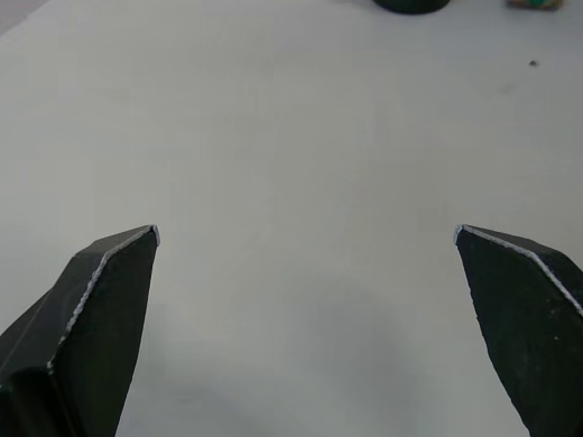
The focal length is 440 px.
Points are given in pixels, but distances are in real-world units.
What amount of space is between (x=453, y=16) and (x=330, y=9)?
69 millimetres

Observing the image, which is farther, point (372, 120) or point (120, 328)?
point (372, 120)

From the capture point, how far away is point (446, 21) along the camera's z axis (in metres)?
0.242

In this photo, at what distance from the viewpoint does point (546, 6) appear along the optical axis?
240 millimetres

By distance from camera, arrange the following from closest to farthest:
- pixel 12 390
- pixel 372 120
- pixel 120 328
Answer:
pixel 12 390 < pixel 120 328 < pixel 372 120

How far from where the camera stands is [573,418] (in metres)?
0.068

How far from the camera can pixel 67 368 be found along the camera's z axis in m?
0.060

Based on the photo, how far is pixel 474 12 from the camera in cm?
24.5

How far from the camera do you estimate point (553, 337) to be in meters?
0.071

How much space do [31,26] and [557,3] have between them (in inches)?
12.44

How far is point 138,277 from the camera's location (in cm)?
8.5

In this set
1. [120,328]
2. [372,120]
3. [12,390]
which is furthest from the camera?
[372,120]

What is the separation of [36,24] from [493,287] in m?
0.316

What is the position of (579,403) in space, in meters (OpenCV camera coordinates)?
(0.042, 0.027, 0.066)

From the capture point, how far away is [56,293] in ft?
0.216

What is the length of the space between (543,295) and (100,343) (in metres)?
0.071

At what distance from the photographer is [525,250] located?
0.078m

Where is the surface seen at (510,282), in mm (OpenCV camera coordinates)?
(39, 11, 81)

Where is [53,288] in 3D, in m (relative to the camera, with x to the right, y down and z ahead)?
(-0.037, 0.011, 0.067)

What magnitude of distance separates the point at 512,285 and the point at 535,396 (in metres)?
0.019

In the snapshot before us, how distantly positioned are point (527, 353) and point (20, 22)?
0.338 m

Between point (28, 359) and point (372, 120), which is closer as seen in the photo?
point (28, 359)
